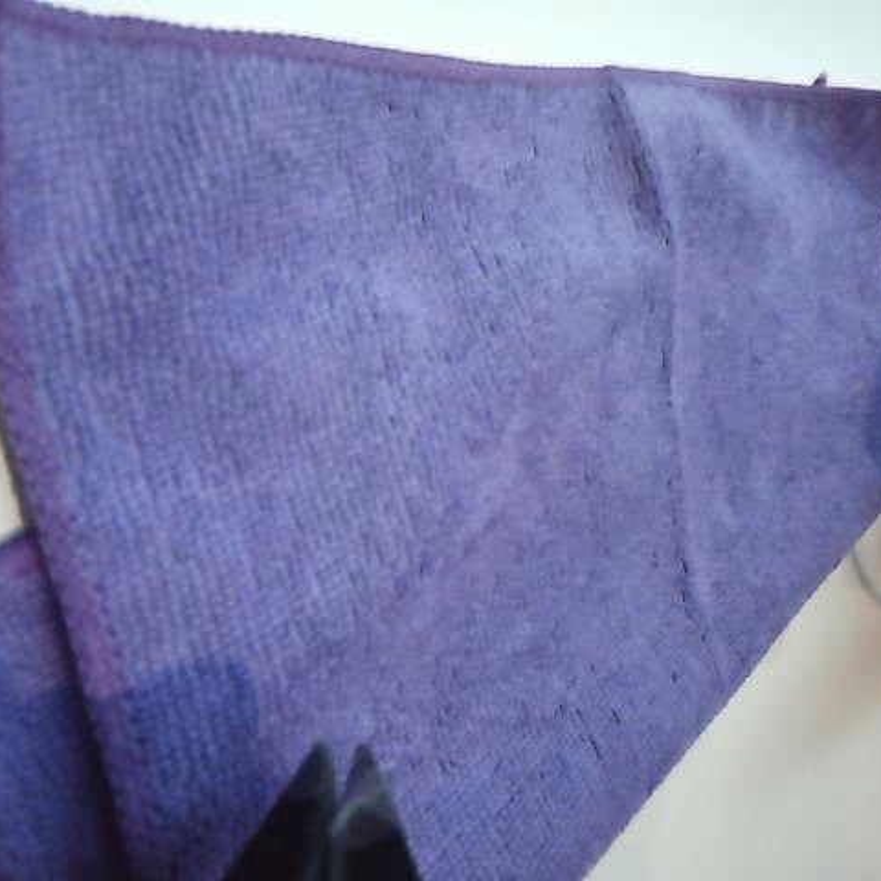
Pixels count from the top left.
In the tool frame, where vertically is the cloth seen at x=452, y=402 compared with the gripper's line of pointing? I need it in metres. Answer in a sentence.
Moving 0.010 m up aligns it.
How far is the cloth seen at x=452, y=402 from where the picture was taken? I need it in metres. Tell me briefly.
Close to 0.156 m.
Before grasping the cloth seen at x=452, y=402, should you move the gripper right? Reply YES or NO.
YES
